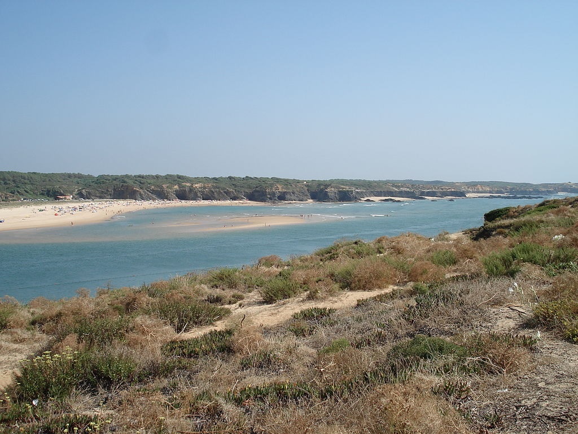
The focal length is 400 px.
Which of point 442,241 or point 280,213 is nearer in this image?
point 442,241

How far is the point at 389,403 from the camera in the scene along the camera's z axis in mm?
3676

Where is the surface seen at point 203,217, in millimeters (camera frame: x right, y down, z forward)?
(-14854, 49, 69875)

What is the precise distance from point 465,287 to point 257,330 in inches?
167

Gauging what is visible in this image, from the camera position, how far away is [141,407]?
441 centimetres

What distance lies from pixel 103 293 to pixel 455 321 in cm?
1191

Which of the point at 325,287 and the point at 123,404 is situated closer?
the point at 123,404

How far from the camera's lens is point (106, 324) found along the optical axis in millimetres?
7844

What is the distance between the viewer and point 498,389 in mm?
4125

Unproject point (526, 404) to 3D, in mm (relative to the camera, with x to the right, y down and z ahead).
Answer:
(2240, 1771, 3797)

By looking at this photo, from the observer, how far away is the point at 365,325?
23.5 ft

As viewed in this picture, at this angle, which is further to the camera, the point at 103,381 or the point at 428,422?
the point at 103,381

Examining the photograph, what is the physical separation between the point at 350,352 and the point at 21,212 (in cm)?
7702

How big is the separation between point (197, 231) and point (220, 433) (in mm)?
46260

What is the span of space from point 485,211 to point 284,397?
81.7 meters

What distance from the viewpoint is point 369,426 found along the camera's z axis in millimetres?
3584

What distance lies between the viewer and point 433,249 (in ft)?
54.3

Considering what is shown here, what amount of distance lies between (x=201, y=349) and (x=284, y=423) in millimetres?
3331

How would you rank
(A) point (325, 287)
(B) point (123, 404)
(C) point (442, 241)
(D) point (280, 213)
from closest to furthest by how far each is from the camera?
1. (B) point (123, 404)
2. (A) point (325, 287)
3. (C) point (442, 241)
4. (D) point (280, 213)

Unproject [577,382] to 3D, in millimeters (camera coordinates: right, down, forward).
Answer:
(2919, 1675, 4066)

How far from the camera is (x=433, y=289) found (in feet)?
29.6

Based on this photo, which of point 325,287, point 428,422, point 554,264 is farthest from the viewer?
point 325,287

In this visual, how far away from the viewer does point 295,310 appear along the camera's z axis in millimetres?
10469
